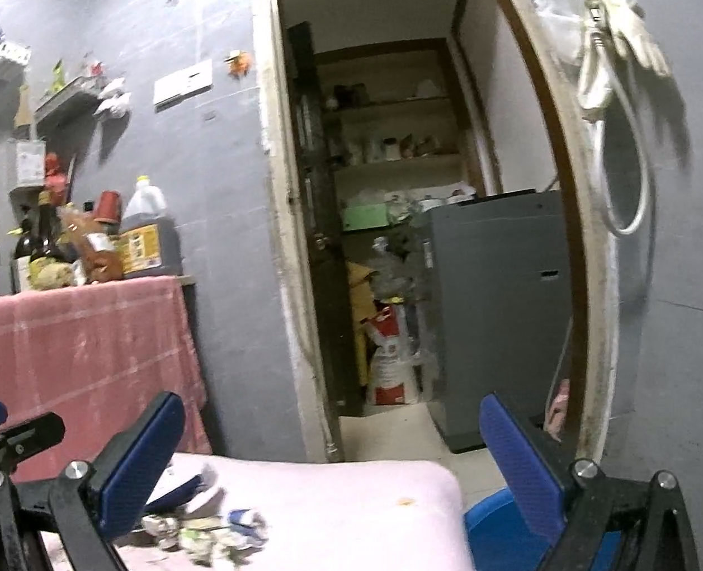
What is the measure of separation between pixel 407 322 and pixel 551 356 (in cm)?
74.9

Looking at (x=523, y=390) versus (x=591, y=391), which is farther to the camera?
(x=523, y=390)

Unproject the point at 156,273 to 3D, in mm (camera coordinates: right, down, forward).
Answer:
(-412, -29, 648)

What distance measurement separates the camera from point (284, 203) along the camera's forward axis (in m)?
0.707

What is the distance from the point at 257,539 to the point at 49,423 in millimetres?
193

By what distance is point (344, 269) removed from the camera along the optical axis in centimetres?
155.7

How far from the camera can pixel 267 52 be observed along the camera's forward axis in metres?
0.681

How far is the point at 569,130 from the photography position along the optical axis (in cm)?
64.2

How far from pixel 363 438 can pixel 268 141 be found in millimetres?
1162

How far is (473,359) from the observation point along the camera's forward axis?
1044 mm

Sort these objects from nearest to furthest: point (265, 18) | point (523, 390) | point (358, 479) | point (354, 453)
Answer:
point (358, 479) → point (265, 18) → point (523, 390) → point (354, 453)

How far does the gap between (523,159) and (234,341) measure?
1354mm

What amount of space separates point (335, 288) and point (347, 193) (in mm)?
696

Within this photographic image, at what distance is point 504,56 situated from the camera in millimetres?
1143

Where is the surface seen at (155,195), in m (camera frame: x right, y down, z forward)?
(-0.441, -0.210, 0.672)

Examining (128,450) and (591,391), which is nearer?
(128,450)

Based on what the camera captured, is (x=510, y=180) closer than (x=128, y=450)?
No

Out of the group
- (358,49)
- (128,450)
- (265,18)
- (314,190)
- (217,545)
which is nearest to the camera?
(128,450)

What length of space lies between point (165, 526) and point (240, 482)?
124mm

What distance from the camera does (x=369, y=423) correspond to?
145.5 centimetres

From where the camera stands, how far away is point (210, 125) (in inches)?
27.49

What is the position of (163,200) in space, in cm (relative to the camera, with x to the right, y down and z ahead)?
(-42.3, -19.8, 68.0)

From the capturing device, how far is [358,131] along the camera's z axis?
1942 millimetres
